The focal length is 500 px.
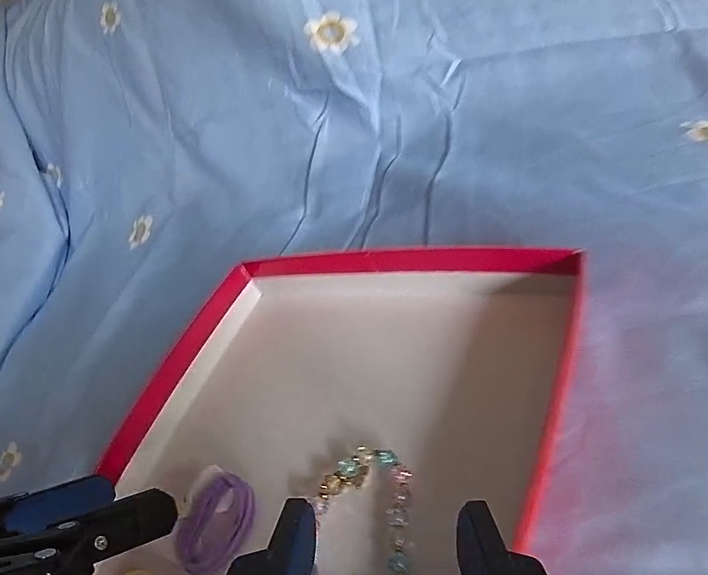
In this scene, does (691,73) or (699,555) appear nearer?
(699,555)

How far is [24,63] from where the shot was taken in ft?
2.09

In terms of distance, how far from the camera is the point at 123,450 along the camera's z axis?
0.24m

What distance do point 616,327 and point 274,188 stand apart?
0.35m

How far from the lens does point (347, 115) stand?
0.44m

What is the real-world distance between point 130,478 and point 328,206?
0.27m

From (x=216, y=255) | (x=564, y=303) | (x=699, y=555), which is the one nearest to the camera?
(x=699, y=555)

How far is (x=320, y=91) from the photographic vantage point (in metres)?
0.44

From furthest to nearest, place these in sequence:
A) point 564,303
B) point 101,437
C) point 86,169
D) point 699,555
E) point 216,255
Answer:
point 86,169
point 216,255
point 101,437
point 564,303
point 699,555

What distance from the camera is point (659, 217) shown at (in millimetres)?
223

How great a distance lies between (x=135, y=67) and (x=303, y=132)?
10.71 inches

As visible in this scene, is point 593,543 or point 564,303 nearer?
point 593,543

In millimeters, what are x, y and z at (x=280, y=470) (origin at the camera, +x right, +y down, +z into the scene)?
(-34, 82, 215)

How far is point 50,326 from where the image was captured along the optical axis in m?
0.56

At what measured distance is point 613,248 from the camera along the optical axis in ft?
0.74

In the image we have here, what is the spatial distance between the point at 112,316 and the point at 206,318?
22.4 cm

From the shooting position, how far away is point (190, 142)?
53.4 centimetres

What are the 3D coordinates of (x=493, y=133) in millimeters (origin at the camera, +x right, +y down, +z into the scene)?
(103, -121, 359)

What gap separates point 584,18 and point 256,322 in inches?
13.75

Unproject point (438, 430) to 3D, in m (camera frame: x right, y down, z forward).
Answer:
(0.035, 0.058, 0.196)

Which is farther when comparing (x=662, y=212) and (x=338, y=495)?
(x=662, y=212)

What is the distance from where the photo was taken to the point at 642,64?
0.31m

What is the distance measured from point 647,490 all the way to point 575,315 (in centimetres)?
7.2
